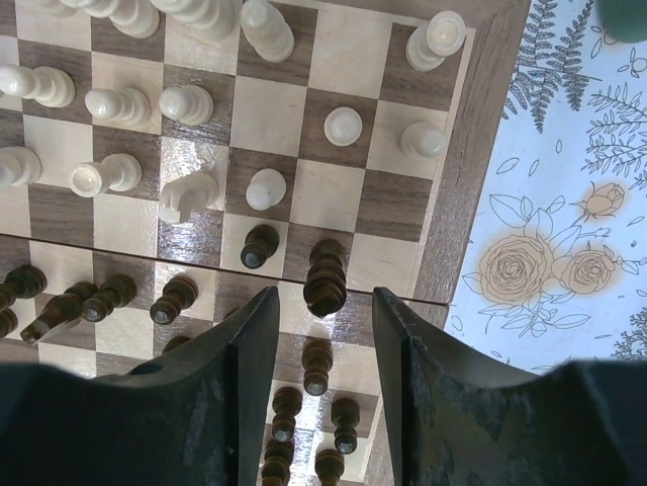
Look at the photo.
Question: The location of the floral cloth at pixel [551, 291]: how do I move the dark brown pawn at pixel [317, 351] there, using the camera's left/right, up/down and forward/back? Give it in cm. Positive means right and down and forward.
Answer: (+13.1, -2.7, +2.3)

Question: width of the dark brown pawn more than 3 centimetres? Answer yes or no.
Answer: No

